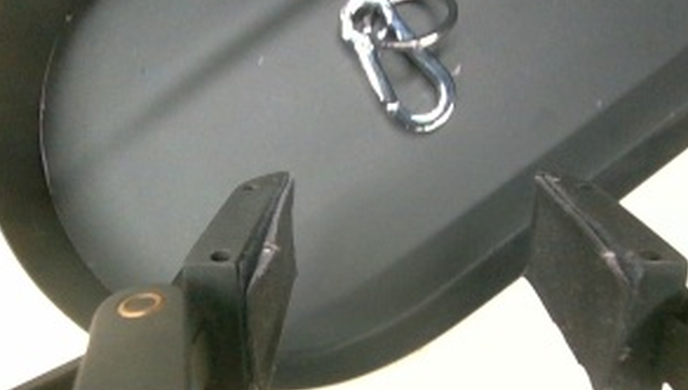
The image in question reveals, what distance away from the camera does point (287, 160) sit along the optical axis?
16.6 cm

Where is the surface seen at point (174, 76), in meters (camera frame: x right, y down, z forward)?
(-0.054, -0.038, 0.164)

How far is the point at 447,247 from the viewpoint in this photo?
0.552 feet

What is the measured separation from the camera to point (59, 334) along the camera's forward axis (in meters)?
0.162

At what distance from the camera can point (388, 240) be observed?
16.7 cm

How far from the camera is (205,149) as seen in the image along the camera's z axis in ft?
0.541

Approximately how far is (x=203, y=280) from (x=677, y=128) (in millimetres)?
168

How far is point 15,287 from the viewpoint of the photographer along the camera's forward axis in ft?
0.530

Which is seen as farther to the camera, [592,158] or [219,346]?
[592,158]

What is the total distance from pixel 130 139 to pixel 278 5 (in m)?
0.064

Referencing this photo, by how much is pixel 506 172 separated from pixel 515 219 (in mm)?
16

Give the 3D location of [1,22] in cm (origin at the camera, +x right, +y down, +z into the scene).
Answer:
(-9.2, -4.6, 13.8)

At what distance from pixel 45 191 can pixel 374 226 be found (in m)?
0.102

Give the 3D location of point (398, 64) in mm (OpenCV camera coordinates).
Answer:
(18, -43, 168)

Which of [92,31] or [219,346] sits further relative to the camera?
[92,31]

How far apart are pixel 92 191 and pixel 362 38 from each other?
3.90 inches

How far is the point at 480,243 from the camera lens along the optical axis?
0.554ft

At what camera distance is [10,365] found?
16.1 cm

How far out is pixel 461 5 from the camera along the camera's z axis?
0.557 feet
